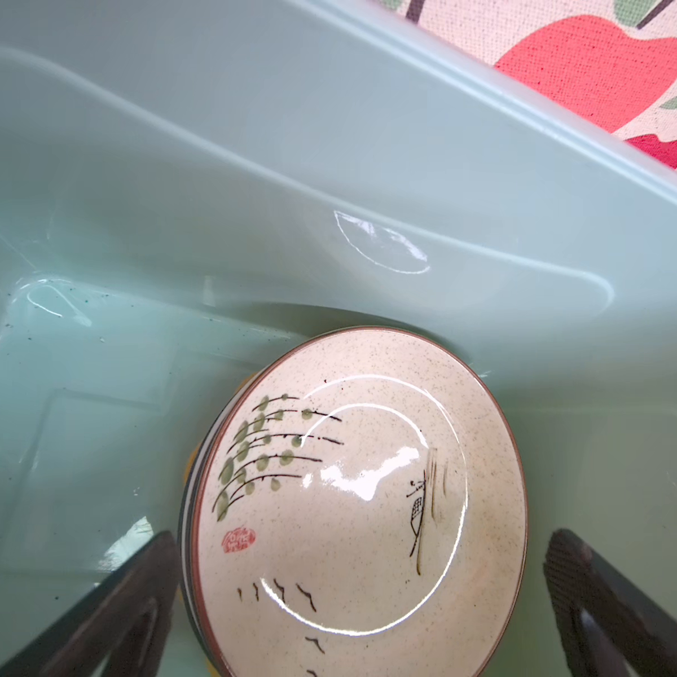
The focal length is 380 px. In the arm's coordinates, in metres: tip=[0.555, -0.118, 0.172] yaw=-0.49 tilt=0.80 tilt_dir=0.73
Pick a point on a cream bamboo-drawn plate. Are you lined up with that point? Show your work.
Cream bamboo-drawn plate: pixel (352, 532)
Going straight down, the gripper lands at: (288, 496)
Error right in the picture ≈ 0.036 m
Error up in the picture ≈ -0.018 m
Picture right, in the arm's axes = (cos(yaw), sin(yaw)) = (cos(-0.49), sin(-0.49)) = (0.882, -0.471)
Picture up, in the arm's axes = (-sin(yaw), cos(yaw)) = (0.471, 0.882)
Move = error right × picture right + error up × picture up = 0.036 × (0.882, -0.471) + (-0.018) × (0.471, 0.882) = (0.023, -0.033) m
New position = tip + move = (0.555, -0.118) + (0.023, -0.033) = (0.578, -0.151) m
Length of the move = √(0.023² + (-0.033)²) = 0.040 m
Lined up (within 0.02 m)? 0.040 ≥ 0.02, so no
